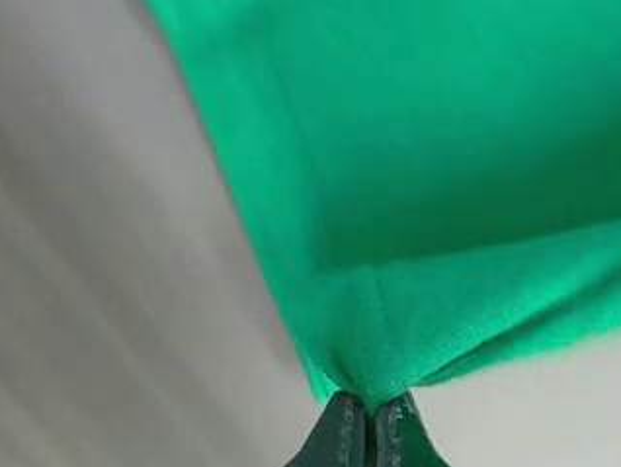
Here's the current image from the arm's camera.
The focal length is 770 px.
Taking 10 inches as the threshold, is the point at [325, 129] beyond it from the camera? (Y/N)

N.

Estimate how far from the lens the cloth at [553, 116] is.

About 6.6 inches.

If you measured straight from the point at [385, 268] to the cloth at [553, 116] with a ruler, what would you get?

About 2.0 inches.

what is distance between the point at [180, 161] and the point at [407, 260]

About 2.2 inches.

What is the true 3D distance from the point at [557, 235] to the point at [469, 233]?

About 0.8 inches.

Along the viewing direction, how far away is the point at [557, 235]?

About 6.8 inches.

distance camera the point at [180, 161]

About 7.1 inches.

